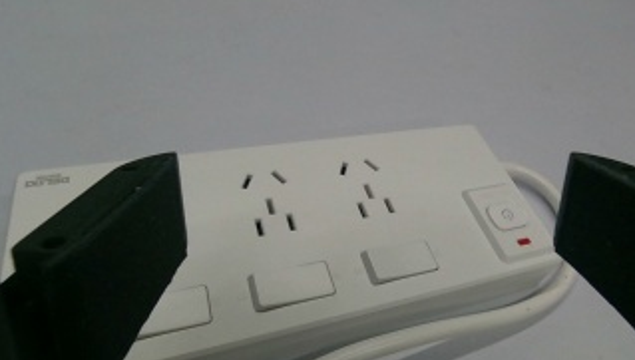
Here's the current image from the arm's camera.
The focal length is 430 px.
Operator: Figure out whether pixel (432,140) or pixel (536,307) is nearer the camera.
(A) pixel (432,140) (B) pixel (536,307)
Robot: (B)
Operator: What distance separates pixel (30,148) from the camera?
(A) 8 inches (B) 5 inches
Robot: (A)
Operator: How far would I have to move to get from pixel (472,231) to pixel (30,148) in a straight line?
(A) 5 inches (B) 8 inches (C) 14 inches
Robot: (B)
